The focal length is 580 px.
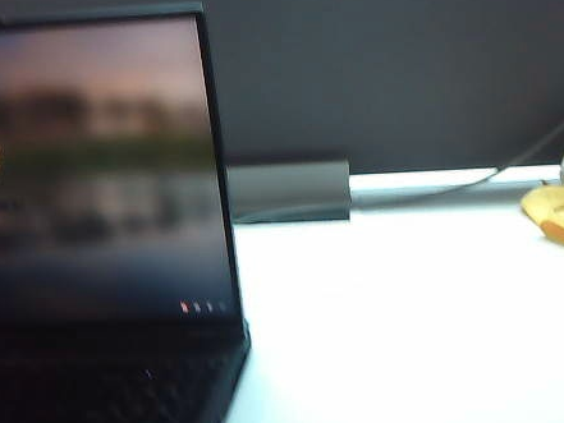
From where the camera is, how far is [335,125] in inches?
31.75

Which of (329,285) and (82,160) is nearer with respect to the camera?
(82,160)

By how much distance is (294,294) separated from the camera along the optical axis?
55.9 centimetres

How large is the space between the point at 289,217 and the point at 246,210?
7.5cm

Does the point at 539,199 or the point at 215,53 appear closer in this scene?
the point at 539,199

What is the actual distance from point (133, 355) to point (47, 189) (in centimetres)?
13.7

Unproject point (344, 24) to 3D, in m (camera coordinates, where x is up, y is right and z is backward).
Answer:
(0.245, 0.082, -0.761)

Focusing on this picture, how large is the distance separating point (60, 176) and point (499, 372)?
34.4 centimetres

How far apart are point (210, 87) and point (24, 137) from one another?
137 millimetres

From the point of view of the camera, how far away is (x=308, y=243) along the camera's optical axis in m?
0.679

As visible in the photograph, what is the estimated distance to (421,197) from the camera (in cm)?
79.5

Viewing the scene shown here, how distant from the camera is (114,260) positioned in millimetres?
444

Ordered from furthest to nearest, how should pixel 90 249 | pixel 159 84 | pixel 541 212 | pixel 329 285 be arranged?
pixel 541 212 > pixel 329 285 > pixel 90 249 > pixel 159 84

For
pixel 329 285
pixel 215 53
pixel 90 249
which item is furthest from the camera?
pixel 215 53

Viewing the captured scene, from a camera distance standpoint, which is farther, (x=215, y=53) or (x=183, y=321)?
(x=215, y=53)

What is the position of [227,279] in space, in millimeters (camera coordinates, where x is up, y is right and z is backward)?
(-50, -41, -436)

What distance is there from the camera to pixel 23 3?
0.799m

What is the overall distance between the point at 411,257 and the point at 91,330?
32.2cm

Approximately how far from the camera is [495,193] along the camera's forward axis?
778 millimetres

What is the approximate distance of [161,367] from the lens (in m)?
0.428

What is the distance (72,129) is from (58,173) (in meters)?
0.035

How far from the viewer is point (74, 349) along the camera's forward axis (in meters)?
0.464

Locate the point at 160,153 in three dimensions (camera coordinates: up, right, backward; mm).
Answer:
(40, -84, -412)
